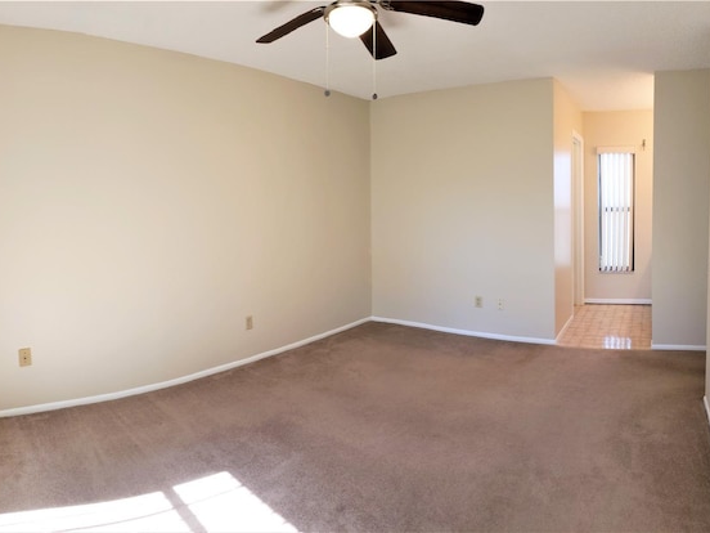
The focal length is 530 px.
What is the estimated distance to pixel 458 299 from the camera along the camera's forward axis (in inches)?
209

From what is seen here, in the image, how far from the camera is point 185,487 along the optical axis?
2442mm

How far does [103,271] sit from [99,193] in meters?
0.51

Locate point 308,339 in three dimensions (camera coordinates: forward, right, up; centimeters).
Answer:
(499, -44, -69)

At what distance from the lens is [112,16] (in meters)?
3.04

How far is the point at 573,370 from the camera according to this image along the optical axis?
411 centimetres

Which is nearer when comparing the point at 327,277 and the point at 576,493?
the point at 576,493

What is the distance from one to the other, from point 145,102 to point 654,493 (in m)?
3.70

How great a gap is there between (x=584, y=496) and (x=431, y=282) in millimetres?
3249

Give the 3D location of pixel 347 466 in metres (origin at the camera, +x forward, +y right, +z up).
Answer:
(2.62, -0.04, -0.99)

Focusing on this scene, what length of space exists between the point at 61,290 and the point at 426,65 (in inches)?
123

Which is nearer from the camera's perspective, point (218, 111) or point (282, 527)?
point (282, 527)

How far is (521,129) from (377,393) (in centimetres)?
277

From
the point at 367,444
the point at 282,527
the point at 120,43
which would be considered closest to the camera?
the point at 282,527

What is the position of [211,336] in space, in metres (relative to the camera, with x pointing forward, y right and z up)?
(4.11, -1.12, -0.55)

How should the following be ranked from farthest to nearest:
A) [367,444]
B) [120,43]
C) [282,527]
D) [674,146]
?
[674,146] → [120,43] → [367,444] → [282,527]

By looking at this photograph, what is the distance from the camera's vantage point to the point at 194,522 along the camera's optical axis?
7.15ft

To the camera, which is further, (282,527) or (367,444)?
(367,444)

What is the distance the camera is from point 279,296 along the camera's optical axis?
465cm

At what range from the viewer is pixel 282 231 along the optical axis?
4643 millimetres

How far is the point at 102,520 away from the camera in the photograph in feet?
7.13

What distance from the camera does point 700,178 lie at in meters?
4.44

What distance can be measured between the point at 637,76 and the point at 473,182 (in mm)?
1627
